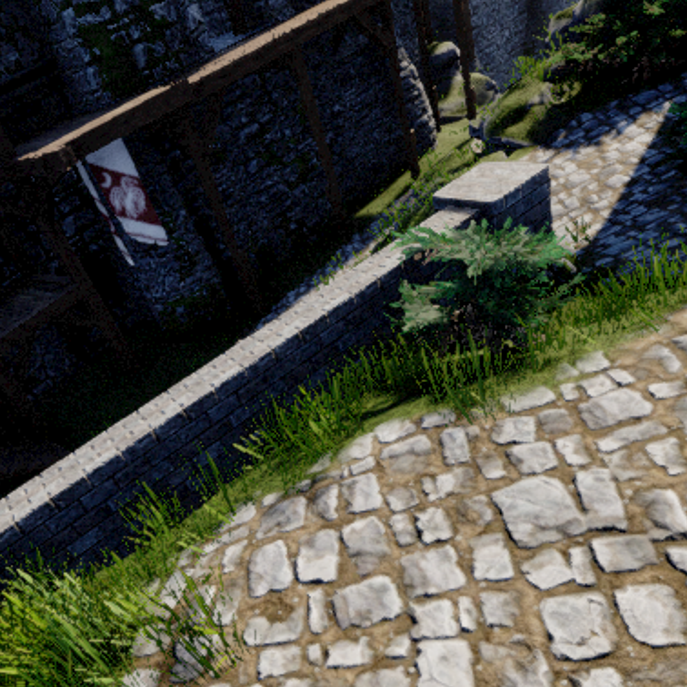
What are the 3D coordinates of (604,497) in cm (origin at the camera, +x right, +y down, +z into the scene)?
(148, 91, 350)

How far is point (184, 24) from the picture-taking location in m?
16.9

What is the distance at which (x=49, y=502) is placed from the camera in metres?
4.92

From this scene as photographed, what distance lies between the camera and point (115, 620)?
3584 mm

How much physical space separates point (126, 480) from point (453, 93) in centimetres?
2677

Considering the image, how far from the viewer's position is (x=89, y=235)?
18118 millimetres

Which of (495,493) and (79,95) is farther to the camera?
(79,95)

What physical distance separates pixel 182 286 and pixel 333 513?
13.8 meters

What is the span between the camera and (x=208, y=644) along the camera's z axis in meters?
3.23

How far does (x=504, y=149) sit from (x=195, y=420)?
11488mm

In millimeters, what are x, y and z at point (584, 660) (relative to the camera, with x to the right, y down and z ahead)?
(1118, 1497, 2731)

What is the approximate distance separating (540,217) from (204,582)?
6.26 metres

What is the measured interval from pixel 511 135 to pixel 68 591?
13974mm

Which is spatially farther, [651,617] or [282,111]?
[282,111]

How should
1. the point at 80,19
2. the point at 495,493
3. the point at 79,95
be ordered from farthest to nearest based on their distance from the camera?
the point at 79,95, the point at 80,19, the point at 495,493

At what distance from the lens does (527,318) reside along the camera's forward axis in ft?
18.1

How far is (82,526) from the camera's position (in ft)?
17.0

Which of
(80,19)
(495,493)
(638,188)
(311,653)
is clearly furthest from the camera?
(80,19)

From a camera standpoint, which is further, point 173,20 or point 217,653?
point 173,20

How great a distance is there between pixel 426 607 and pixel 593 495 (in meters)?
1.19

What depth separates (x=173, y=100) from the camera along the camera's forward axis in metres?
13.7

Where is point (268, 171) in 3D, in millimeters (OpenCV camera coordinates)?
(-2470, -5224, 18827)

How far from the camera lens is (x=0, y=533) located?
4.70 meters
